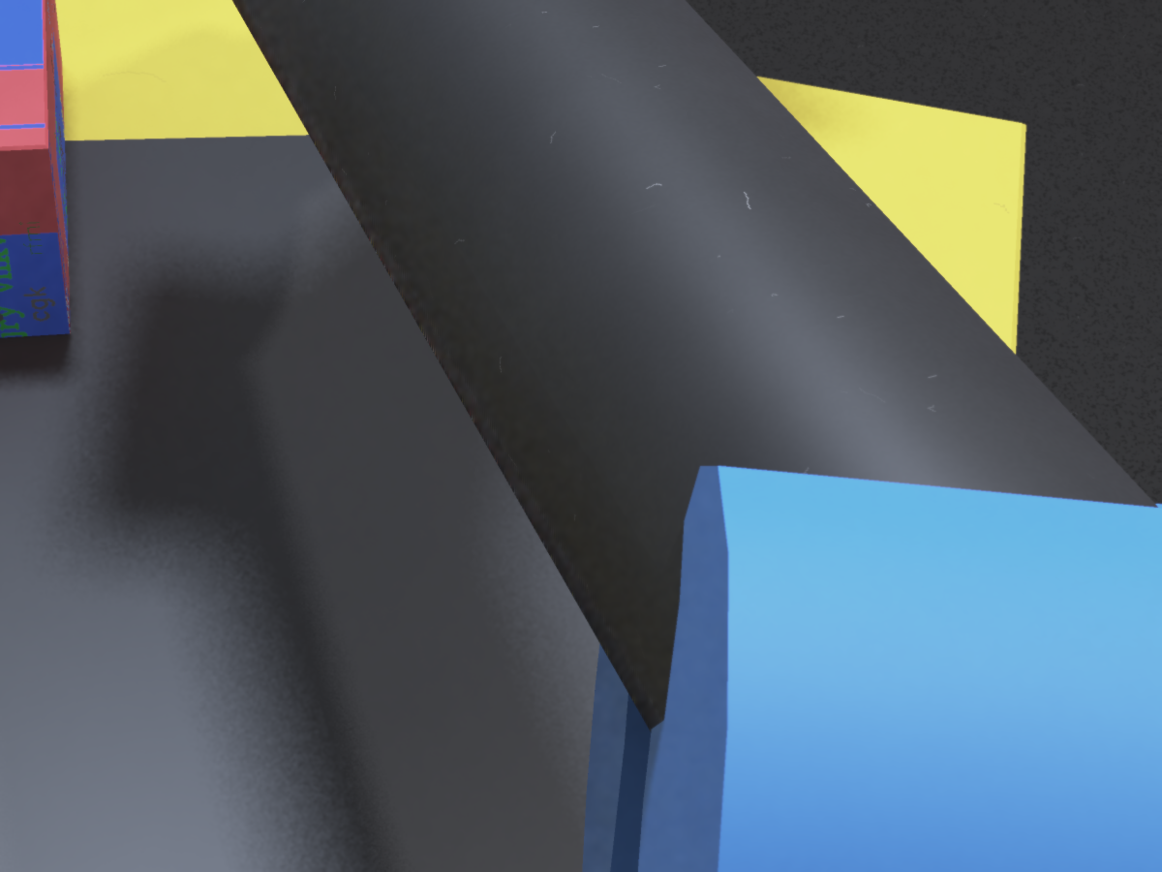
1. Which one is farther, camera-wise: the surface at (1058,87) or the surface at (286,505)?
the surface at (1058,87)
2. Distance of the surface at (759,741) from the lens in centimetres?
approx. 20.1 cm
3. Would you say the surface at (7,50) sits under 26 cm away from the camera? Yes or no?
no
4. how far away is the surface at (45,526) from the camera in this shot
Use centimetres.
approx. 61.9 cm
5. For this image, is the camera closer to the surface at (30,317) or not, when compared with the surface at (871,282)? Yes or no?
no
